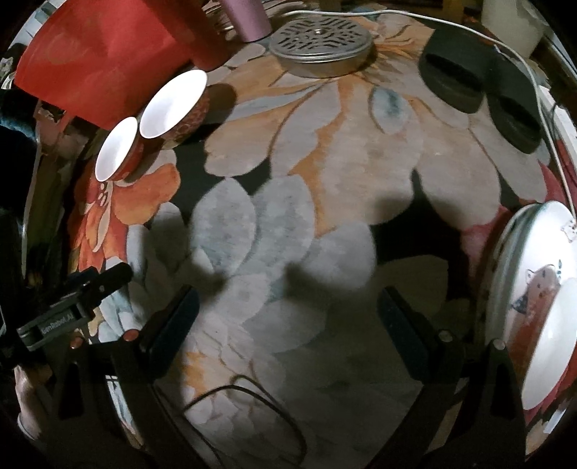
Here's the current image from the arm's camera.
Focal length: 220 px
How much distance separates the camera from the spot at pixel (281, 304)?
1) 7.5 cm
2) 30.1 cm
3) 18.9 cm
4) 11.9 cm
3) 18.9 cm
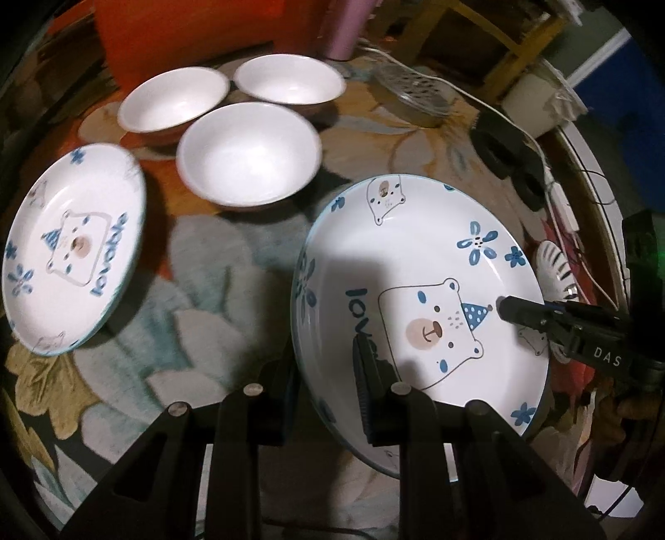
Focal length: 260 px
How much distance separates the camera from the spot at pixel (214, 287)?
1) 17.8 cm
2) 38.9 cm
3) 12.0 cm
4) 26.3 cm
1) 17.8 cm
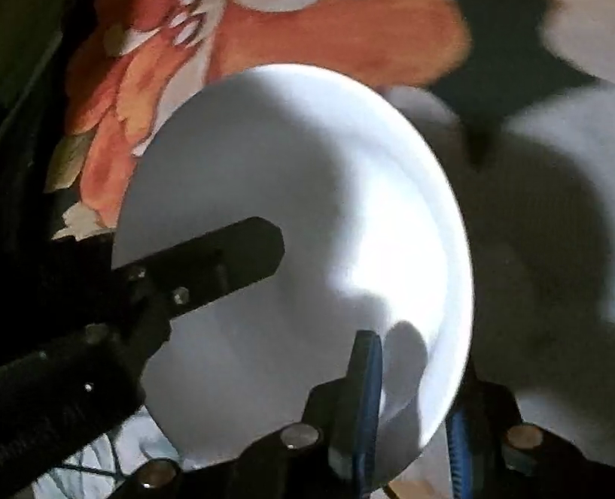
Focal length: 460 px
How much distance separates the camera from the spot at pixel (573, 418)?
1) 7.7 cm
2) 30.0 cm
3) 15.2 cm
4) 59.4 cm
3) 15.2 cm
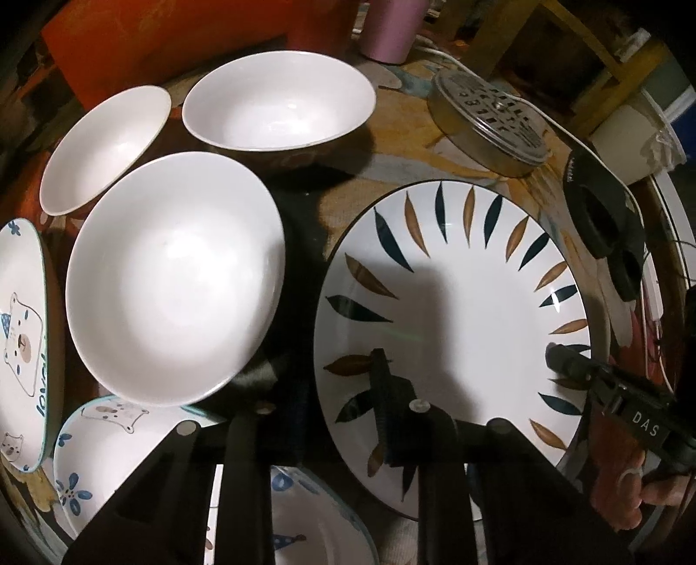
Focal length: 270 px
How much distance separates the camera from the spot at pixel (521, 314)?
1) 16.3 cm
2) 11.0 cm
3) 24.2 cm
1) 16.3 cm
